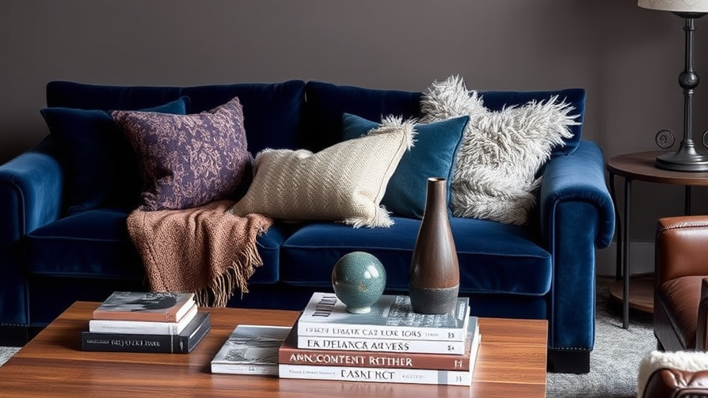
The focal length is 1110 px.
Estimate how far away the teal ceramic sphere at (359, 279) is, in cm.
242.0
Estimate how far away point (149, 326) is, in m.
2.537
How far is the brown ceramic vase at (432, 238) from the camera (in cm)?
242.6
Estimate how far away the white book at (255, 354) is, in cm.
244.7
